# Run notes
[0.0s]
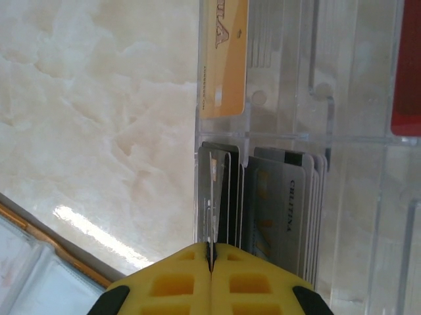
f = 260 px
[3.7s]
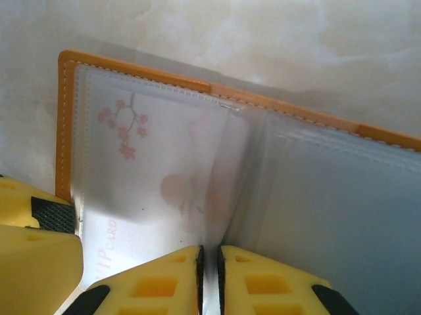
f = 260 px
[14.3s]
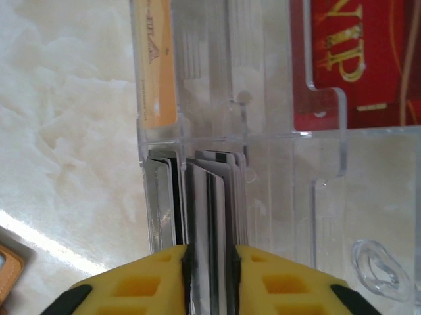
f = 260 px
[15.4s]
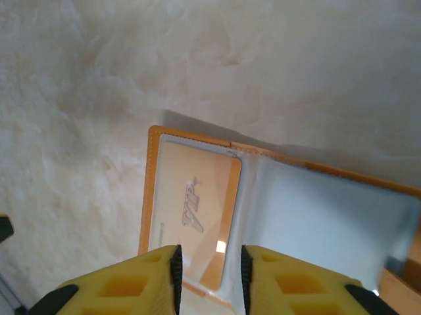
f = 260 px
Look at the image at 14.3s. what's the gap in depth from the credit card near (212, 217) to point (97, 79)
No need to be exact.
Estimated 7 cm.
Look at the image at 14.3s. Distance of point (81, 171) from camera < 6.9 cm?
no
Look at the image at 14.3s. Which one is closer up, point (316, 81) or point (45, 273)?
point (316, 81)
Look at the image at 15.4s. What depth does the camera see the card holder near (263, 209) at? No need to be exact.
Roughly 13 cm.
